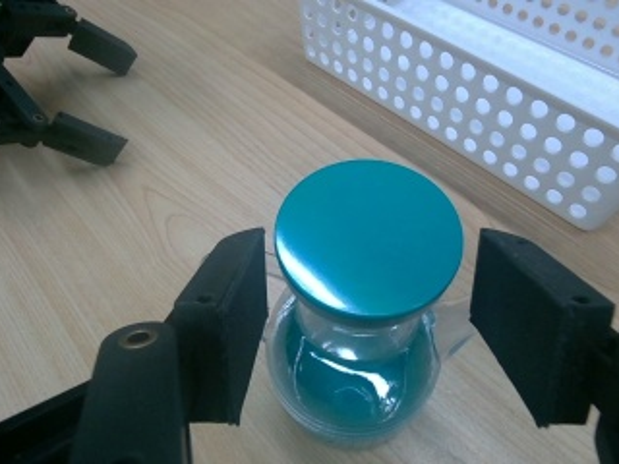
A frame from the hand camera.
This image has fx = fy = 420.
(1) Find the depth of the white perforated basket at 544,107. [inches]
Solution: About 7.7 in.
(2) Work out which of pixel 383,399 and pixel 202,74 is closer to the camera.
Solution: Pixel 383,399.
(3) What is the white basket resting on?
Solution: The wooden tabletop
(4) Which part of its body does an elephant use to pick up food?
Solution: An elephant picks up food with its trunk.
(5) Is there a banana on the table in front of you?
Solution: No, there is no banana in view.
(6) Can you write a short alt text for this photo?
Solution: A clear container with a shiny teal top sits between black gripper fingers on a wooden surface, near a white basket with holes.
